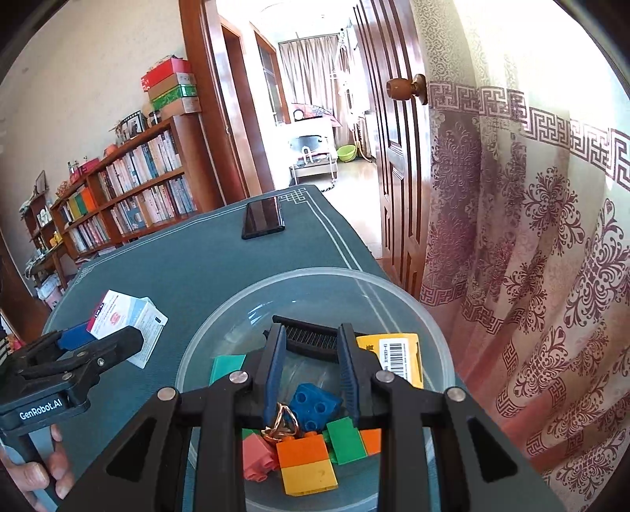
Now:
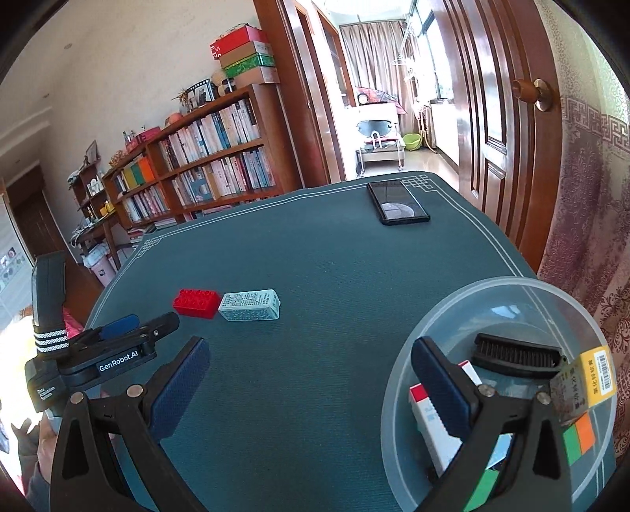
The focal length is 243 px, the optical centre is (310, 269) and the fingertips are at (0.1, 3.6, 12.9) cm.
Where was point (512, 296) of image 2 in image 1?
[319, 284]
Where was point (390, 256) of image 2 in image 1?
[238, 265]
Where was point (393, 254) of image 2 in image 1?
[241, 263]
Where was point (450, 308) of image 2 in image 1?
[243, 299]
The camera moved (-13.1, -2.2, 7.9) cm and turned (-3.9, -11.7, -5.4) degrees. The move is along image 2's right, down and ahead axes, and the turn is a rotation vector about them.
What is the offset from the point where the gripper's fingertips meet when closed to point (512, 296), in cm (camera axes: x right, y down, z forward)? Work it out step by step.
Match in image 1: (319, 284)
Lens distortion: too large to triangulate
Depth by eye: about 16.2 cm
Right of the camera: about 18.3 cm
Down from the camera: about 2.4 cm
From the fingertips = (right, down, depth) - fingertips = (18.3, 2.4, 16.2) - (0.1, 3.6, 12.9) = (18.2, -1.2, 3.3) cm
Between the fingers? no
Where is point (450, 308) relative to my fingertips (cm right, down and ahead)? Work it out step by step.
Match in image 1: (243, 299)
Lens distortion: too large to triangulate
Depth by eye: about 17.0 cm
Right of the camera: about 11.2 cm
Down from the camera: about 3.2 cm
From the fingertips = (right, down, depth) - fingertips = (11.2, 3.2, 17.0) - (0.1, 3.6, 12.9) = (11.1, -0.4, 4.1) cm
Between the fingers? no
